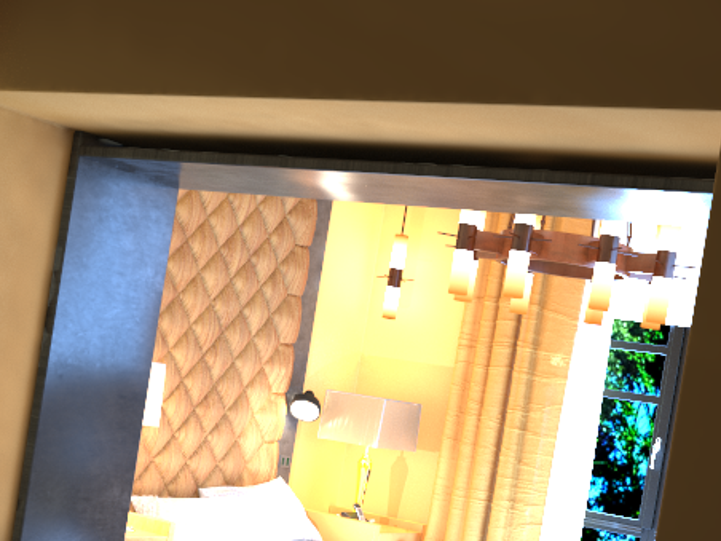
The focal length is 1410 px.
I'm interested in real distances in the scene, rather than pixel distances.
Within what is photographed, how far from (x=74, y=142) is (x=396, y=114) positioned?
5.21 feet

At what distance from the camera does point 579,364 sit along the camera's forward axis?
8.32 metres

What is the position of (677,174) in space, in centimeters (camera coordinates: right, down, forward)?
(91, -27, 416)

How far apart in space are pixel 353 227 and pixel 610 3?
5.59m

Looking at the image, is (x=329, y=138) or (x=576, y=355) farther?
(x=576, y=355)

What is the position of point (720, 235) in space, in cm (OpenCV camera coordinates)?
(81, -8, 326)

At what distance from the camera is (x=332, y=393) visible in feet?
28.0

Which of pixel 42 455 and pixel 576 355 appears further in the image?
pixel 576 355

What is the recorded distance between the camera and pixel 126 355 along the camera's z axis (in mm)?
5331

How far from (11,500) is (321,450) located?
4.16 metres

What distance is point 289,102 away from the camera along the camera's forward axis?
3977 mm

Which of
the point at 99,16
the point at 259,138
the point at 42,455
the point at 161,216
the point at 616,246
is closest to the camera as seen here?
the point at 99,16

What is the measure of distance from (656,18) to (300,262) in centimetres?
508

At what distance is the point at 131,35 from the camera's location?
4.24 metres

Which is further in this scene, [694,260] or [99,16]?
[694,260]

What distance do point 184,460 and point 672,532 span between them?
4.72 meters

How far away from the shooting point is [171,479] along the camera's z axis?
7.52 m

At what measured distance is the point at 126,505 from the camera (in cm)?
540

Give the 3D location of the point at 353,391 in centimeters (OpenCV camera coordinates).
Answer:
(-5, 79, 922)

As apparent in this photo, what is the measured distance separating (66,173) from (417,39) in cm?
177

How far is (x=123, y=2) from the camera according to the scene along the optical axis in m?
4.28

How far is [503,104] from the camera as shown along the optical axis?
360 centimetres

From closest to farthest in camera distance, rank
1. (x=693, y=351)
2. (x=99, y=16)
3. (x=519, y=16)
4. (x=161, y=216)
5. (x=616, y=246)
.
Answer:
(x=693, y=351)
(x=519, y=16)
(x=99, y=16)
(x=161, y=216)
(x=616, y=246)
